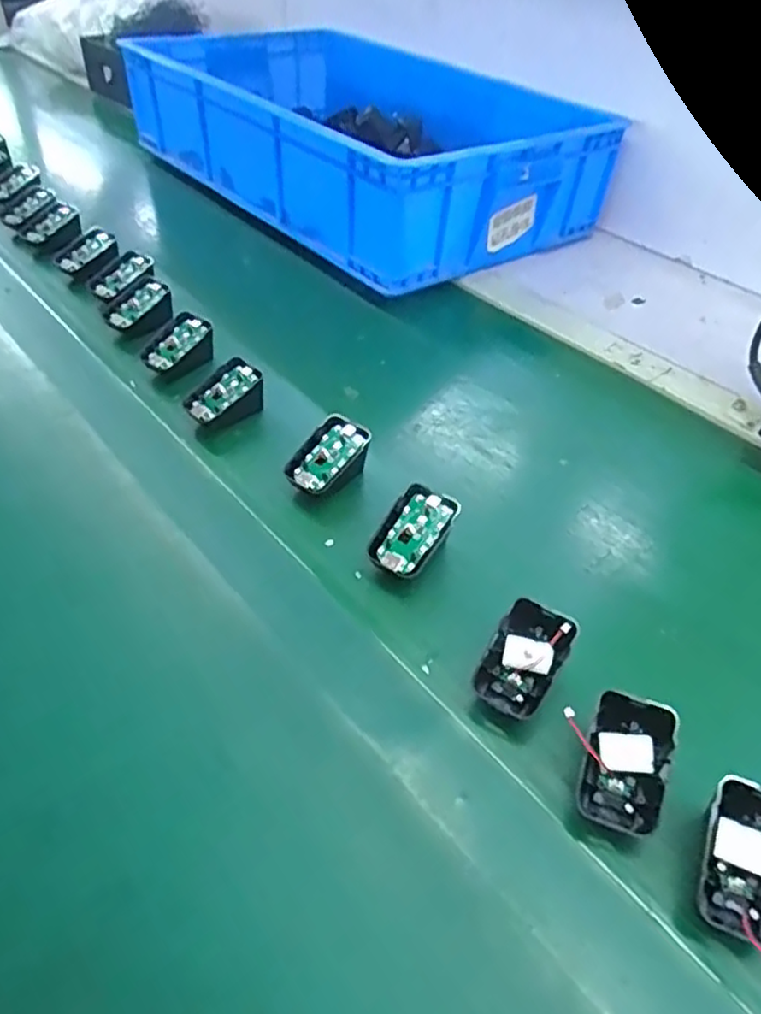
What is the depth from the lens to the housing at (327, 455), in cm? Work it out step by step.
Edges: (360, 425), (300, 492)
Real size across the view ≈ 7.2 cm
Size in pixels = √((360 − 300)² + (492 − 425)²) = 90 px
Focal length ≈ 670 px
Depth = focal length × real size / size in pixels = 670 × 7.2 / 90 = 53.6 cm
